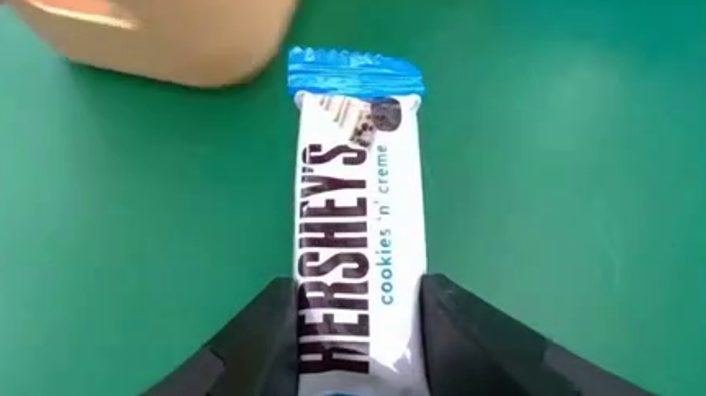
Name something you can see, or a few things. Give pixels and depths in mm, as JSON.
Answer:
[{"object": "tan tray", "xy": [158, 0], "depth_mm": 130}]

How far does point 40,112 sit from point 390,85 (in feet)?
0.421

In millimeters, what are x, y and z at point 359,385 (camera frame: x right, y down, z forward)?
(1, 33, 93)

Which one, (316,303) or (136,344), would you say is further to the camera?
(136,344)

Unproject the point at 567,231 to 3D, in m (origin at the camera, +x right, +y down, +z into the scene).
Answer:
(0.061, 0.010, 0.157)

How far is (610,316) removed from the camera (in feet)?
0.480

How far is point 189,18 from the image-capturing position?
13.9cm

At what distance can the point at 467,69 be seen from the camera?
0.182 meters

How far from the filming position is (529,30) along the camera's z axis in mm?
189

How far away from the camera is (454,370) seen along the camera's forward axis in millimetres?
85

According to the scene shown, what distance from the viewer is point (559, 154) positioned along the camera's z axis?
16.8 cm

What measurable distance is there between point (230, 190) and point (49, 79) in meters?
0.083

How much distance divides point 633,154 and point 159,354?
150 millimetres

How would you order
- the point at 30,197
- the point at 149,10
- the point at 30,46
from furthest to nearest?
the point at 30,46 > the point at 30,197 > the point at 149,10

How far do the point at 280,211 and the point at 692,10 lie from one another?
155 mm

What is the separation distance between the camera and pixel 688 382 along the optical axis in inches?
5.48

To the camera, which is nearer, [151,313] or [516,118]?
[151,313]

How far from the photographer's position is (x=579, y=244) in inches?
6.11
